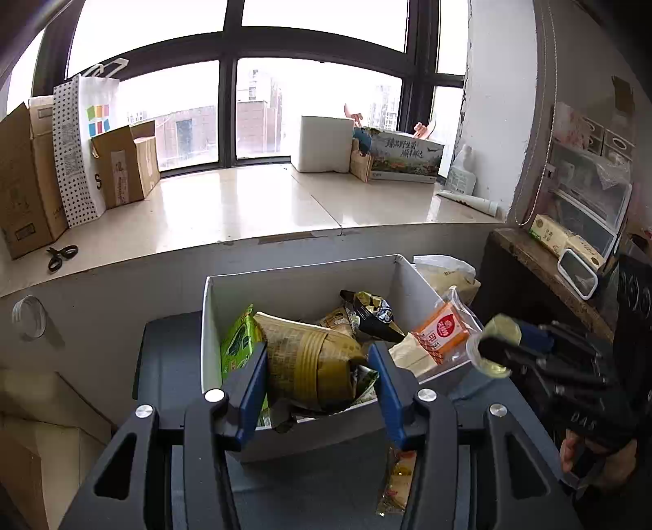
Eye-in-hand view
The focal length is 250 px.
### Guess how far the crumpled olive-green snack packet seen at (313, 363) is from the lens. A rough figure will do. (Use "skip" if it's out of view.)
10 cm

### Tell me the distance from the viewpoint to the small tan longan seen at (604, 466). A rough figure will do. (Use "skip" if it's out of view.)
skip

### From where the camera is, is the point at (374, 421) the more distant one compared to the point at (349, 120)? Reply YES or NO.
NO

### Can the camera see the windowsill right now? Reply YES or NO.
YES

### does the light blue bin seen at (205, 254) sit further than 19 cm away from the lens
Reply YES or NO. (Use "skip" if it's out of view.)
skip

### How far apart are the point at (280, 244) and the point at (490, 207) in real space, point to point? A rough figure will do.
62 cm

